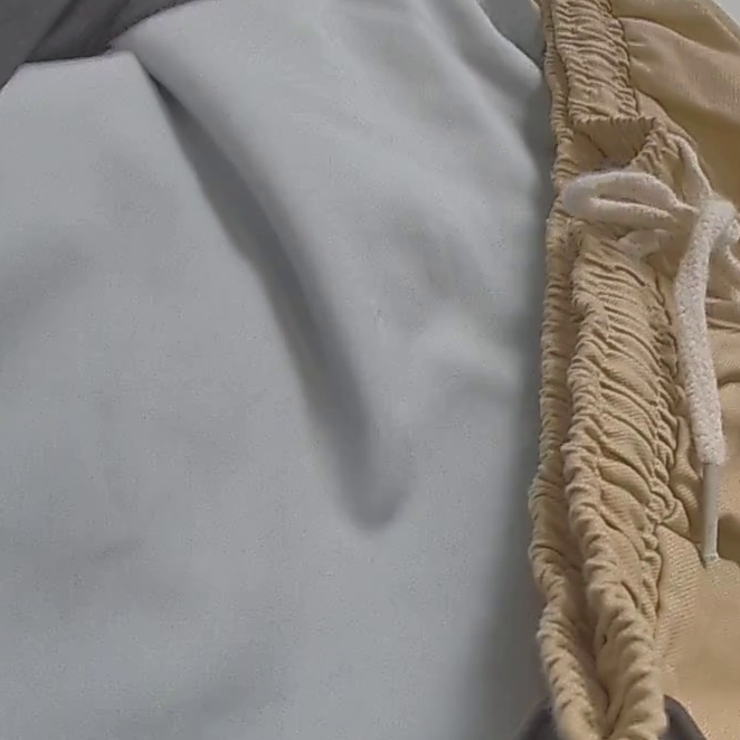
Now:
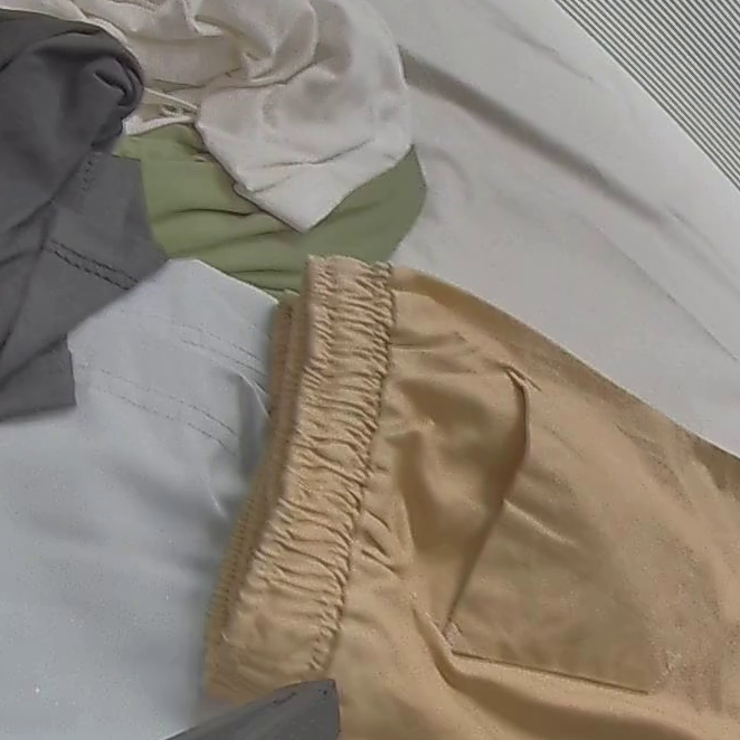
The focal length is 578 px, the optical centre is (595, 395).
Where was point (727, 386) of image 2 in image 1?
out of view
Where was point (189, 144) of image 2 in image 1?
out of view
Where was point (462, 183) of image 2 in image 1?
out of view
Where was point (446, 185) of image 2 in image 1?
out of view
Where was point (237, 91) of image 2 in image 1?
out of view
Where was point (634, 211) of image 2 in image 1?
out of view
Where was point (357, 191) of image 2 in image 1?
out of view
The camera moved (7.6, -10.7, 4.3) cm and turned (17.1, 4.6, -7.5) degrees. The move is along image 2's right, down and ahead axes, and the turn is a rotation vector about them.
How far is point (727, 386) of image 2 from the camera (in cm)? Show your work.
Same point in image 1: out of view, so can't triangulate
Depth ~ 53.4 cm
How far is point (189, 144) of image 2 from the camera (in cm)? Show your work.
Same point in image 1: out of view, so can't triangulate
Depth ~ 20.7 cm
